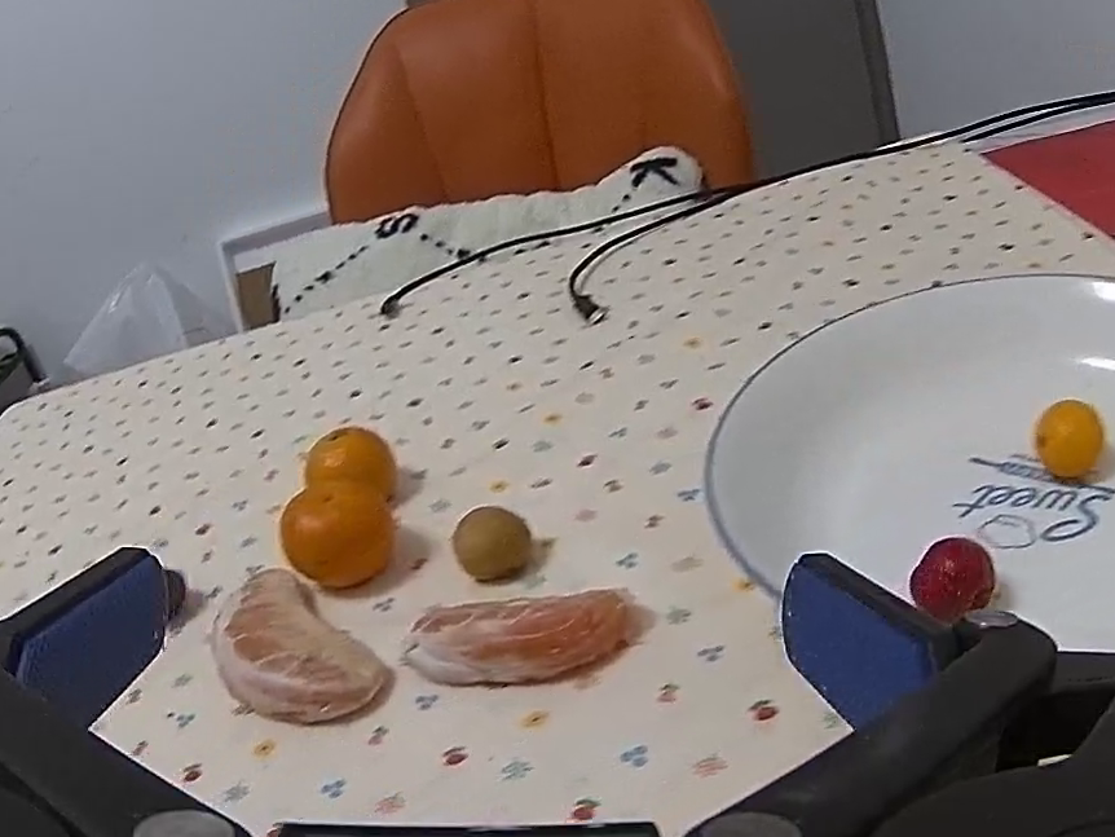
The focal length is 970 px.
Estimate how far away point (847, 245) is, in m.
0.51
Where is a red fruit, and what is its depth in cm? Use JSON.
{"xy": [953, 573], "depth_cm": 23.1}
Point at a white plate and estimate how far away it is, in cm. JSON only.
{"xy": [894, 405], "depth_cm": 33.3}
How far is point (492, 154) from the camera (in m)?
1.07
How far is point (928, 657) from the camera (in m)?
0.09
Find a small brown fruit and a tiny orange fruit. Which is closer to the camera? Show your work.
Small brown fruit: pixel (490, 542), depth ≈ 33.3 cm
Tiny orange fruit: pixel (1069, 437), depth ≈ 27.0 cm
Compare the depths: 27.0 < 33.3
Answer: tiny orange fruit
